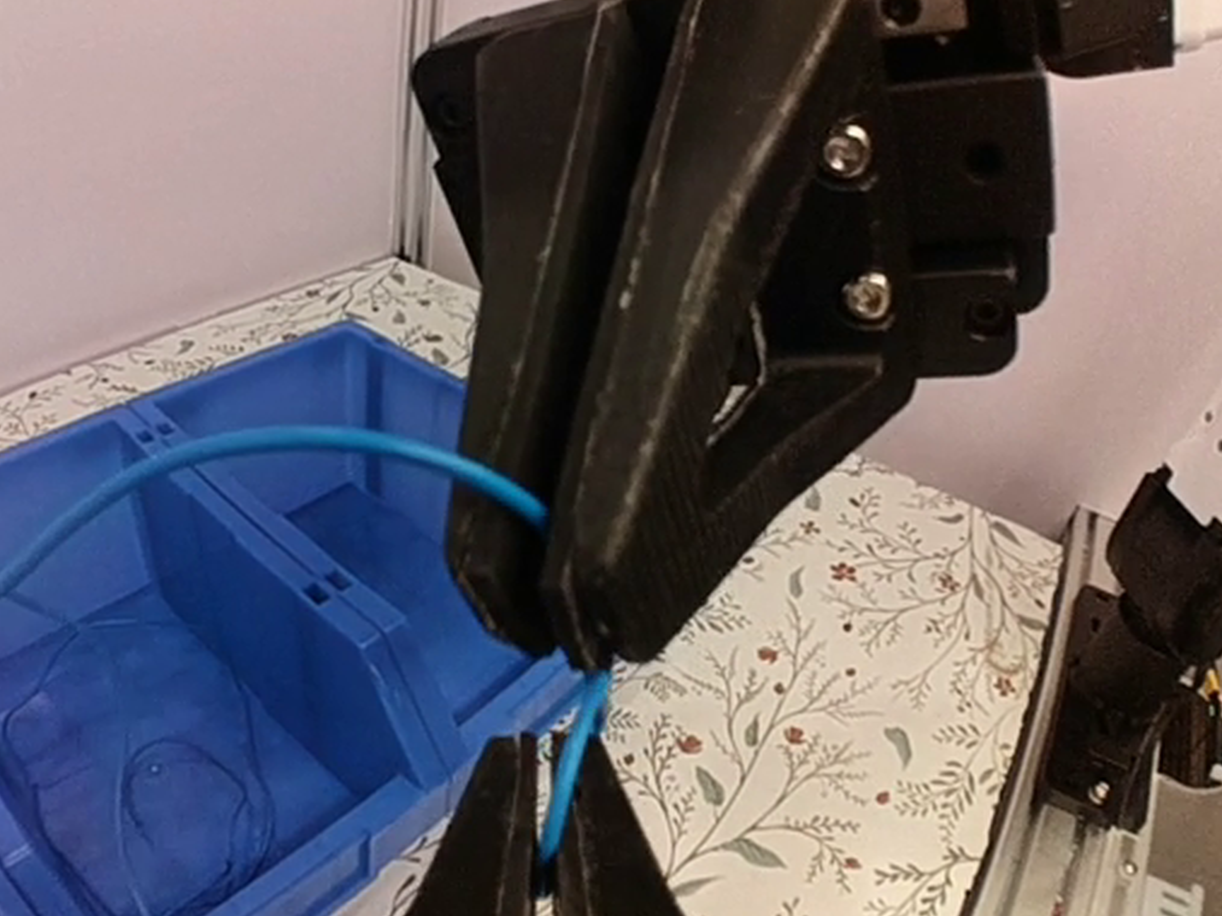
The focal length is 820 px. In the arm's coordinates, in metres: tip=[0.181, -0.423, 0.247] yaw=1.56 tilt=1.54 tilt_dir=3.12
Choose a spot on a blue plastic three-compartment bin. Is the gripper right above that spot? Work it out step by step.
Blue plastic three-compartment bin: pixel (247, 688)
Spot straight below the gripper: (545, 766)
Error right in the picture ≈ -0.114 m
Error up in the picture ≈ 0.187 m
Picture right, in the arm's axes = (cos(yaw), sin(yaw)) = (cos(1.56), sin(1.56)) = (0.011, 1.000)
Picture up, in the arm's axes = (-sin(yaw), cos(yaw)) = (-1.000, 0.011)
Move = error right × picture right + error up × picture up = -0.114 × (0.011, 1.000) + 0.187 × (-1.000, 0.011) = (-0.188, -0.112) m
Target = tip + move = (0.181, -0.423) + (-0.188, -0.112) = (-0.007, -0.535) m
Distance to move = √((-0.188)² + (-0.112)²) = 0.219 m
Lined up (within 0.02 m)? 0.219 ≥ 0.02, so no
